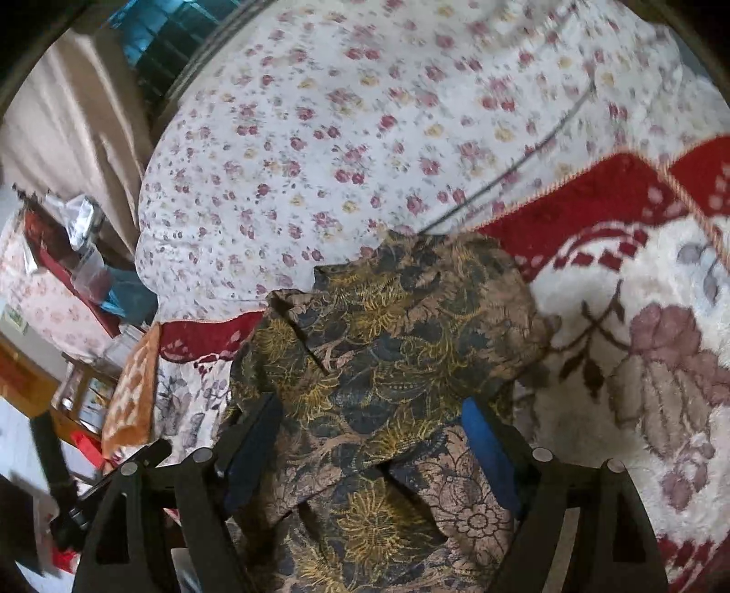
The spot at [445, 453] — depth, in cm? 19.1 cm
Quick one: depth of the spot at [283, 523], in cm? 22.6 cm
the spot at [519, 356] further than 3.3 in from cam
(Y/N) Y
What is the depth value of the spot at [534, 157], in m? 0.279 m
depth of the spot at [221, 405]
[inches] 17.2 in
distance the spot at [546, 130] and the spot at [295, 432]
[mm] 491 mm
